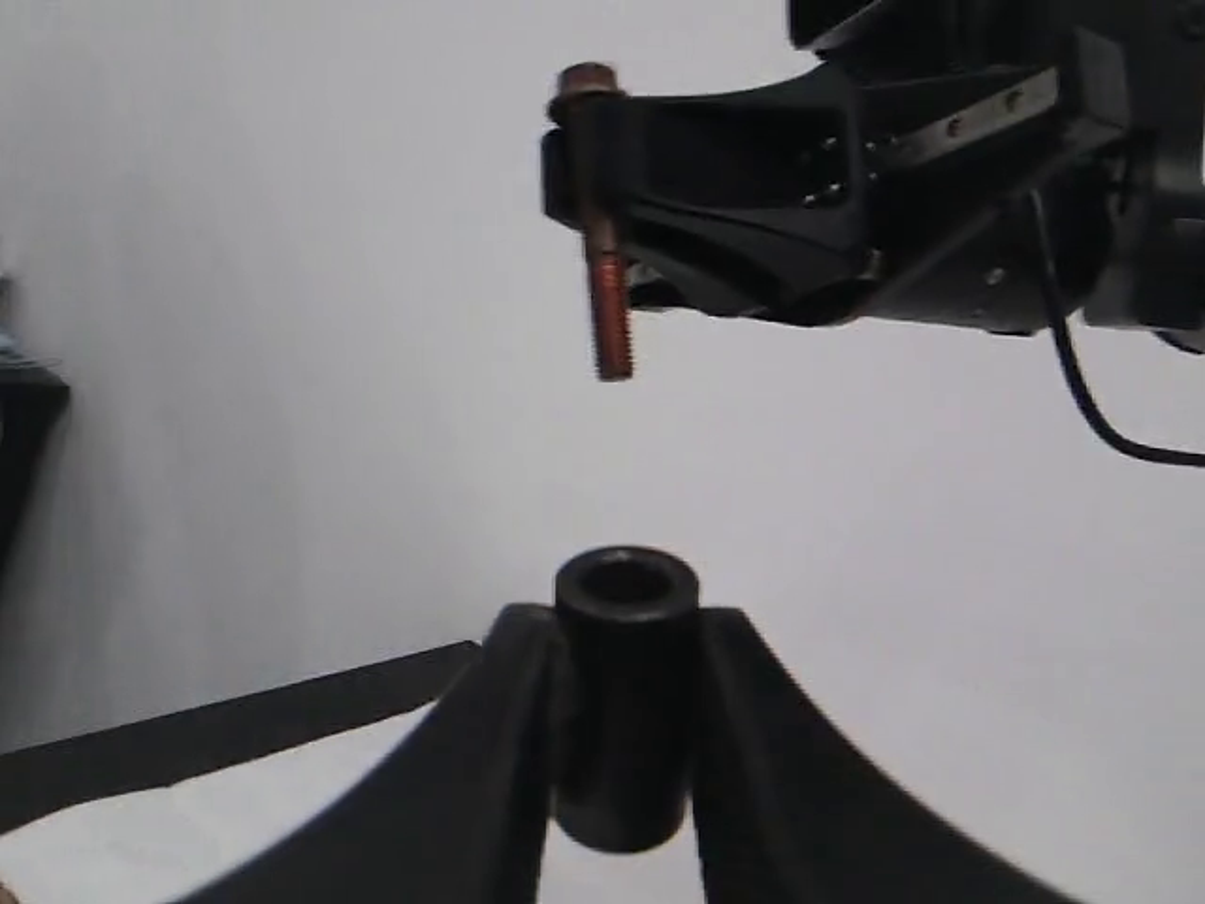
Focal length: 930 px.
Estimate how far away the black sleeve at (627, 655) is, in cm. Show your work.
Actual size ≈ 3.6 cm
Opposite edges: (627, 546), (629, 852)
Size in pixels = √((629 − 627)² + (852 − 546)²) = 306 px
Distance = focal length × actual size / size in pixels = 930 × 3.6 / 306 = 10.9 cm
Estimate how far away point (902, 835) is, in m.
0.068
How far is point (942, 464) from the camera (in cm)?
69.7
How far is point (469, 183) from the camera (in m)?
0.910
